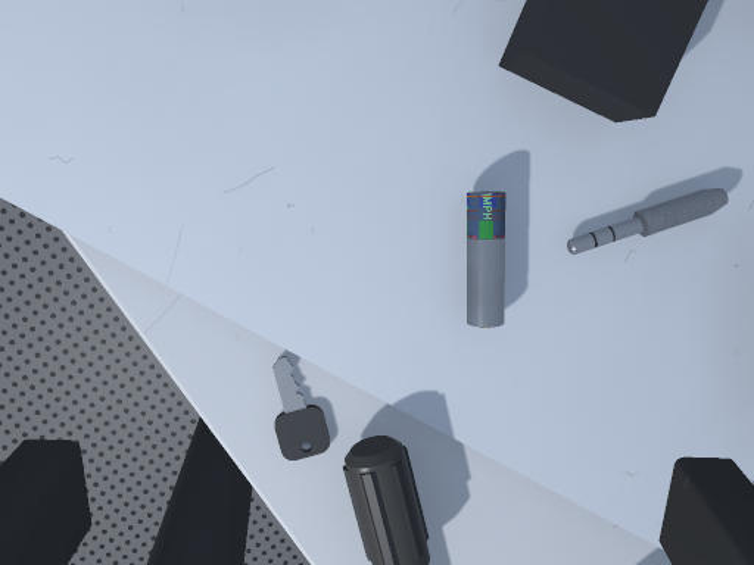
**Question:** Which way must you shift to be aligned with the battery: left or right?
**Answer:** right

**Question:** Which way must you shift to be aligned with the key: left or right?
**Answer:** left

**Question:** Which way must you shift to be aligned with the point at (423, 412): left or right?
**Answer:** right

